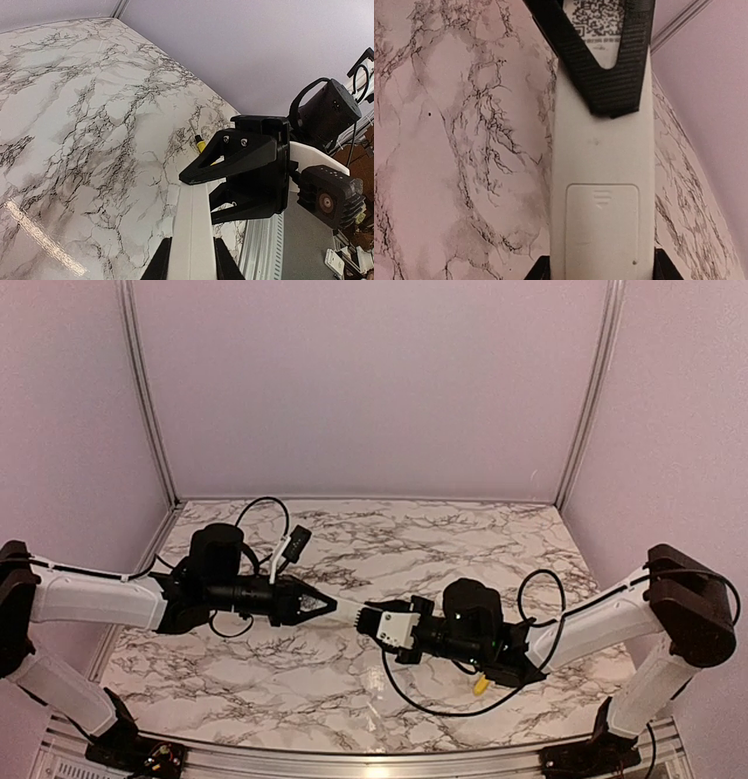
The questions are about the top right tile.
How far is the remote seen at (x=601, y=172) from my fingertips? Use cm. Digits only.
3.9
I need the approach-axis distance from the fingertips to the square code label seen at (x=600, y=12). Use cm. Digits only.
4.6
